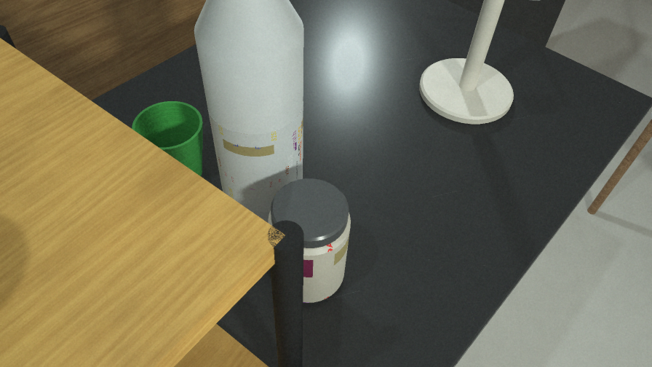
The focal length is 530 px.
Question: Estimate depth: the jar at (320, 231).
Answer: approx. 44.5 cm

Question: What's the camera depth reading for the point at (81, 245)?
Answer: approx. 27.0 cm

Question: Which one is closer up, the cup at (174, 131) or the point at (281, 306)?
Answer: the point at (281, 306)

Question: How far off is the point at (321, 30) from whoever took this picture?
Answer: approx. 82.3 cm

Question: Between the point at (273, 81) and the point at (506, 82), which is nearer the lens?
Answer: the point at (273, 81)

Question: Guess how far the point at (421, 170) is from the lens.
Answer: approx. 64.6 cm

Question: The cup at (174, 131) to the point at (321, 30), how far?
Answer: approx. 32.3 cm

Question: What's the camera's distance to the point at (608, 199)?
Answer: approx. 185.8 cm

